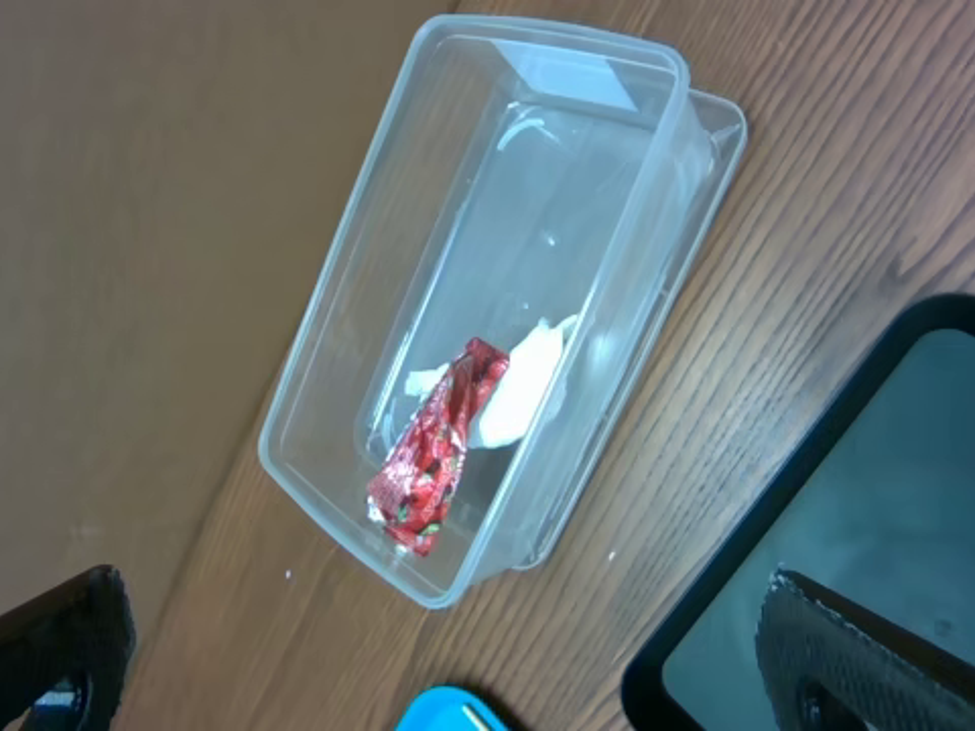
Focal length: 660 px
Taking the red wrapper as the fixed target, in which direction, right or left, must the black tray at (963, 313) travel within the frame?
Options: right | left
left
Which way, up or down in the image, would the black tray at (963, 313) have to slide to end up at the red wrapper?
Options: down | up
down
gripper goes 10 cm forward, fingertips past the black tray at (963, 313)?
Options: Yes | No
No
